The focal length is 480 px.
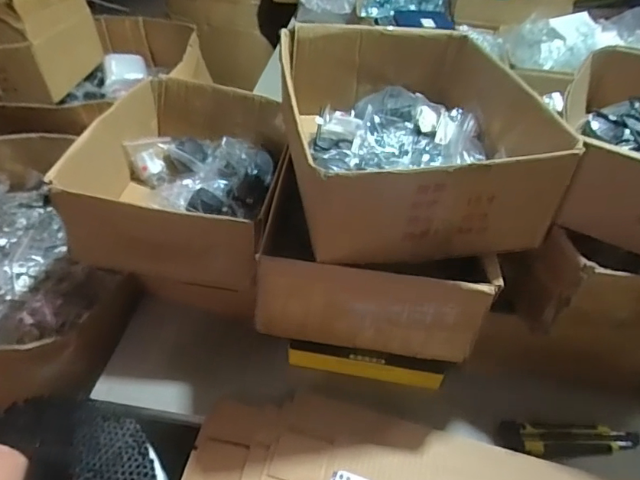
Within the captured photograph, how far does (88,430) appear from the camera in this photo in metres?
0.592

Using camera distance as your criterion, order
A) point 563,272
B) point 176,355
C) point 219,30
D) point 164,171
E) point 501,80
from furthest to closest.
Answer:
1. point 219,30
2. point 164,171
3. point 176,355
4. point 501,80
5. point 563,272

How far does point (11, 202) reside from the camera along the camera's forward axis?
919 millimetres

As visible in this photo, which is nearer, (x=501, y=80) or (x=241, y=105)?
(x=501, y=80)

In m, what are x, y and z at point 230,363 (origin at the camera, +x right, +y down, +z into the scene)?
(-0.123, 0.169, 0.664)

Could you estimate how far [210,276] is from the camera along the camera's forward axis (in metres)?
0.699

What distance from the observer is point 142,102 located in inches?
29.66

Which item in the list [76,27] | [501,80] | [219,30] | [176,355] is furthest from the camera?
[219,30]

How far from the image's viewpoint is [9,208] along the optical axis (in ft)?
2.965

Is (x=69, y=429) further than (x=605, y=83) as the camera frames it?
No

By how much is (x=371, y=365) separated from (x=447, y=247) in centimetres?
20.6

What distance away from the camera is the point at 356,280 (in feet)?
1.663

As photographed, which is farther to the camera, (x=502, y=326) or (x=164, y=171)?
(x=164, y=171)

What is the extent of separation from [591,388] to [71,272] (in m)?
0.774

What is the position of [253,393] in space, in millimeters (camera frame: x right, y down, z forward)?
(-87, 200, 631)

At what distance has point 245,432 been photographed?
583 millimetres

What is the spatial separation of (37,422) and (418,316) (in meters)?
0.484

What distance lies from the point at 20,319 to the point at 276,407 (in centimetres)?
36.3

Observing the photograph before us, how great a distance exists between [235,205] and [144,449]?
0.335 m

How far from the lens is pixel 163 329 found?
2.266 ft

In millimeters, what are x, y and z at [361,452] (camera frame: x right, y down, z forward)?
(48, 248, 564)

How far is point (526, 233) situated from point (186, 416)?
463 millimetres

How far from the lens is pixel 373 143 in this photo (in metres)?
0.595
